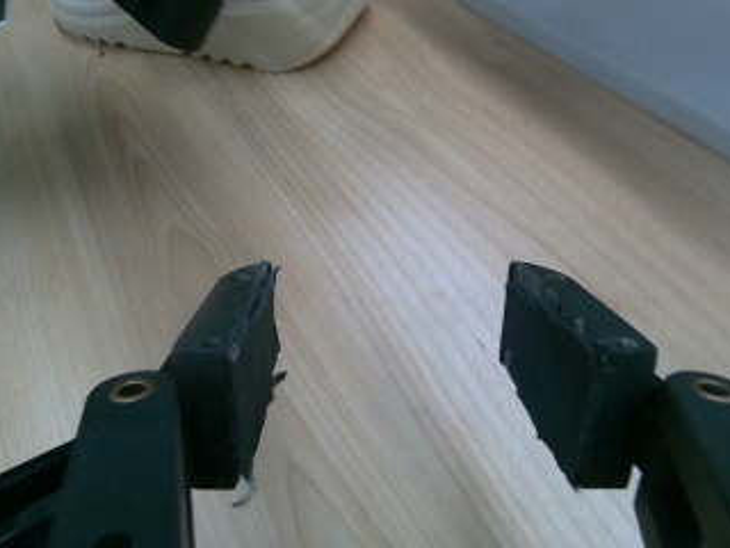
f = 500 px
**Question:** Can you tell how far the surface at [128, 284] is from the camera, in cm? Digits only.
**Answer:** 22.4

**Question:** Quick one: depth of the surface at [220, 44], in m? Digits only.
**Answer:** 0.282

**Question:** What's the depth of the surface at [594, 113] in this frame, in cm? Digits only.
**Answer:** 22.6

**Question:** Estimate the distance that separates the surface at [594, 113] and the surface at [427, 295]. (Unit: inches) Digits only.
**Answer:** 4.6

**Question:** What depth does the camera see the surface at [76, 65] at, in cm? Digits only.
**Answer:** 32.2

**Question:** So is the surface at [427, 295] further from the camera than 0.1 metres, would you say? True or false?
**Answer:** True.

